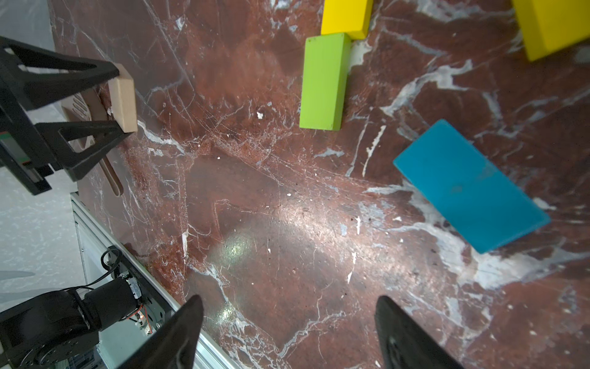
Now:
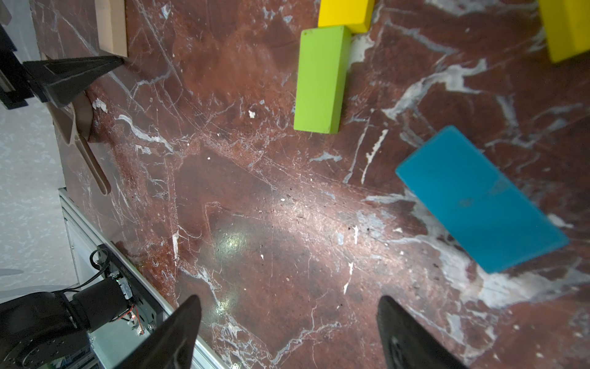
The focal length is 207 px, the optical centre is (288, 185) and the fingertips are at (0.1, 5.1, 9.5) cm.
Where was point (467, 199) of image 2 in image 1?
[459, 186]
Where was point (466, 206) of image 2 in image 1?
[458, 192]
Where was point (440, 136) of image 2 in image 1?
[433, 130]
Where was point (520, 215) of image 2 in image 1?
[507, 199]
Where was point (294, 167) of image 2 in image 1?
[300, 163]
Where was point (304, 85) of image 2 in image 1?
[309, 87]
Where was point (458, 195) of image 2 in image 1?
[451, 182]
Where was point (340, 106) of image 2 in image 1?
[341, 105]
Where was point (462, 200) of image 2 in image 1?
[454, 187]
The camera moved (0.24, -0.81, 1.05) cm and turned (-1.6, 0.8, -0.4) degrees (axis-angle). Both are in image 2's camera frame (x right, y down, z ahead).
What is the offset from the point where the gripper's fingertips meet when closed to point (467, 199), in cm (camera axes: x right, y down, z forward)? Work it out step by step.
Same point in image 1: (459, 186)
Lens distortion: small, but non-square pixels can throw off triangulation
Depth ≈ 9.4 cm
Right of the camera = (x − centre x) × depth ÷ focal length = (467 − 288) × 9.4 ÷ 207 = 8.1 cm
Down from the camera = (y − centre y) × depth ÷ focal length = (199 − 185) × 9.4 ÷ 207 = 0.6 cm
Offset = (right, down, depth) − fingertips = (8.1, 0.6, 9.4) − (0.1, 5.1, 9.5) = (8.0, -4.5, -0.1) cm
Would the fingertips close on that exact spot? no
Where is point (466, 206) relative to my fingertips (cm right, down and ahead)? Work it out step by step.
Same point in image 1: (458, 192)
Lens distortion: small
With the camera's turn undone = (458, 192) rotated by (1.6, -0.8, 0.4) degrees = (453, 187)
Parallax in y = 187 − 206 = -19 px
Pixels from centre = 187 − 185 = 2 px
Depth = (focal length × move down − pixels from centre × move ahead) ÷ parallax = (207 × (-0.81) − 2 × 1.05) ÷ (-19) = (-167.67 − 2.1) ÷ (-19) = -169.77 ÷ (-19) = 8.9 cm
Right of the camera = (x − centre x) × depth ÷ focal length = (466 − 288) × 8.9 ÷ 207 = 7.7 cm
Down from the camera = (y − centre y) × depth ÷ focal length = (206 − 185) × 8.9 ÷ 207 = 0.9 cm
Offset = (right, down, depth) − fingertips = (7.7, 0.9, 8.9) − (0.1, 5.1, 9.5) = (7.6, -4.2, -0.6) cm
Would the fingertips close on that exact spot? no
